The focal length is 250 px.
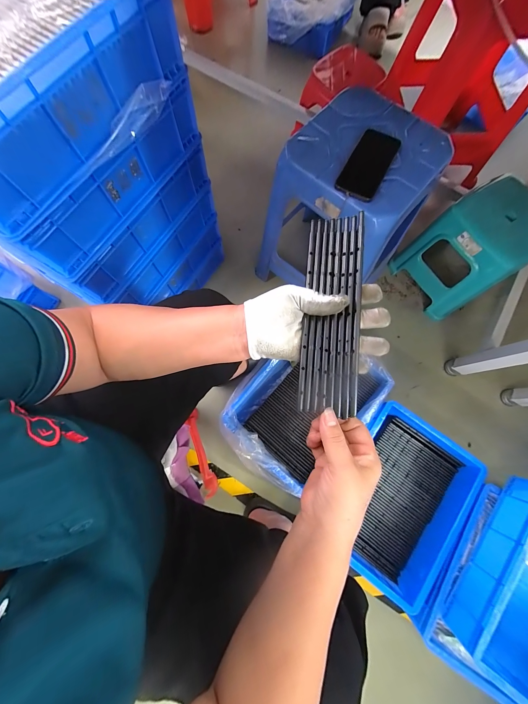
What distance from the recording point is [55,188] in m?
0.350

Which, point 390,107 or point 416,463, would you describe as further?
point 416,463

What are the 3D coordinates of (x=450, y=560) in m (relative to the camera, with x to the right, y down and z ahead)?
(0.474, 0.528, 0.628)

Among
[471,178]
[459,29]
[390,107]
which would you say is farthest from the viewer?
[471,178]

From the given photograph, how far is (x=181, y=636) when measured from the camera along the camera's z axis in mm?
293

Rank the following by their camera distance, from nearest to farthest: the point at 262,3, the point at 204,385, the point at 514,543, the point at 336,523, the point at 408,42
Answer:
the point at 336,523 < the point at 204,385 < the point at 514,543 < the point at 408,42 < the point at 262,3

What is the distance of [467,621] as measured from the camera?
1.787ft

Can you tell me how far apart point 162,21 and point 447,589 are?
1225 millimetres

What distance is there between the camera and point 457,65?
673 mm

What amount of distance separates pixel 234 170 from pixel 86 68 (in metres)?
0.680

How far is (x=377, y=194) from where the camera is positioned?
459 millimetres

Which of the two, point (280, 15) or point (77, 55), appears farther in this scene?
point (280, 15)

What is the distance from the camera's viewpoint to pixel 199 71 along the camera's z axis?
910mm

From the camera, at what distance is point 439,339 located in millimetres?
858

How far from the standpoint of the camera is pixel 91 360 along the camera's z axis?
0.294 metres

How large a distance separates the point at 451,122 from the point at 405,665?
1.866 m

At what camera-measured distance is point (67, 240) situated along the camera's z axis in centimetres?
40.2

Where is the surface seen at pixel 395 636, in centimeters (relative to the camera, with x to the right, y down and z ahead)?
(37.1, 80.3, 70.2)

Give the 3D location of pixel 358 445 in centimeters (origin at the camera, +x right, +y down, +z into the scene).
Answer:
(10.1, 9.9, 26.4)

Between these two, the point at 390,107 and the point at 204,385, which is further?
the point at 390,107

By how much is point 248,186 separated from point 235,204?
82 millimetres

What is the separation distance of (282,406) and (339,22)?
5.576ft

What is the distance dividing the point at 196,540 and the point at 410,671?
78.5 cm
